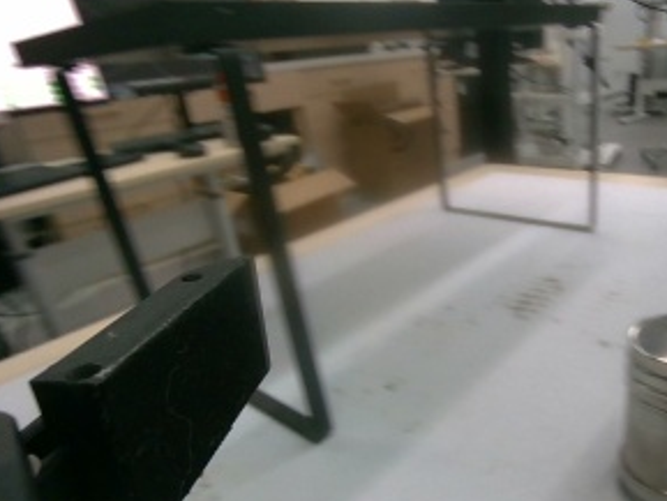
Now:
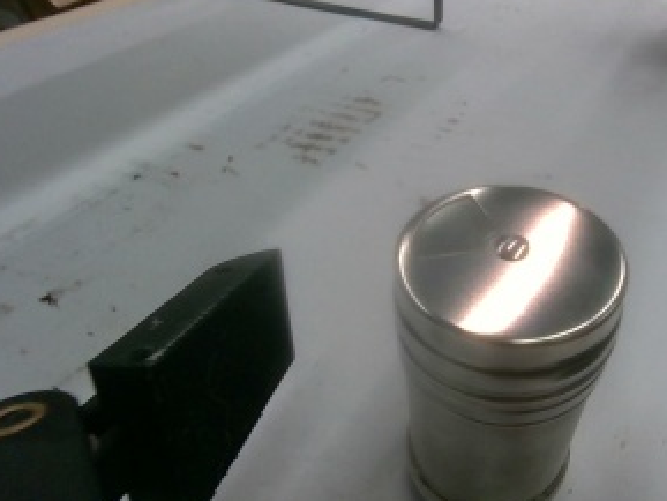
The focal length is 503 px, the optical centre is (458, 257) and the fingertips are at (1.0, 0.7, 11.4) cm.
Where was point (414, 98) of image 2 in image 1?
[584, 278]
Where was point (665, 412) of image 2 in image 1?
out of view
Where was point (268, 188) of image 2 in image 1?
[499, 332]
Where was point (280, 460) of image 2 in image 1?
[541, 473]
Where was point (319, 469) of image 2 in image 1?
[565, 479]
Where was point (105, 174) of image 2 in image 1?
[398, 322]
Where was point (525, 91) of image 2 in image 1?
[664, 273]
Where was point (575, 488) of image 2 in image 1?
out of view
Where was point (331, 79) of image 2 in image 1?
[524, 266]
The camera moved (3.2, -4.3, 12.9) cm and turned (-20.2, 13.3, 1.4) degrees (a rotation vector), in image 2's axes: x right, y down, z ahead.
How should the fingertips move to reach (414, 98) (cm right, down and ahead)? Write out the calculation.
Same point in image 1: (584, 278)
Lens distortion: small
Without the rotation = (584, 278) rotated by (20.2, -13.3, -1.4) degrees = (465, 95)
Parallax in x = 465 - 414 = 51 px
Pixels from centre = 465 - 458 = 7 px
Depth = (focal length * move right - pixels from centre * move ahead) / parallax = (503 * 3.2 - 7 * 12.9) / 51 = (1609.6 - 90.3) / 51 = 1519.3 / 51 = 29.8 cm
Right of the camera = (x - centre x) * depth / focal length = (414 - 458) * 29.8 / 503 = -2.6 cm
Down from the camera = (y - centre y) * depth / focal length = (98 - 257) * 29.8 / 503 = -9.4 cm
Offset = (right, down, depth) - fingertips = (-2.6, -9.4, 29.8) - (1.0, 0.7, 11.4) = (-3.6, -10.1, 18.4) cm
Between the fingers? no
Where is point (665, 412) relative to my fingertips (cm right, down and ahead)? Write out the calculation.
Same point in image 1: out of view, so can't triangulate
Depth ~ 15.3 cm
Right of the camera = (x - centre x) * depth / focal length = (665 - 458) * 15.3 / 503 = 6.3 cm
Down from the camera = (y - centre y) * depth / focal length = (412 - 257) * 15.3 / 503 = 4.7 cm
Offset = (right, down, depth) - fingertips = (6.3, 4.7, 15.3) - (1.0, 0.7, 11.4) = (5.3, 4.0, 3.9) cm
Between the fingers? no
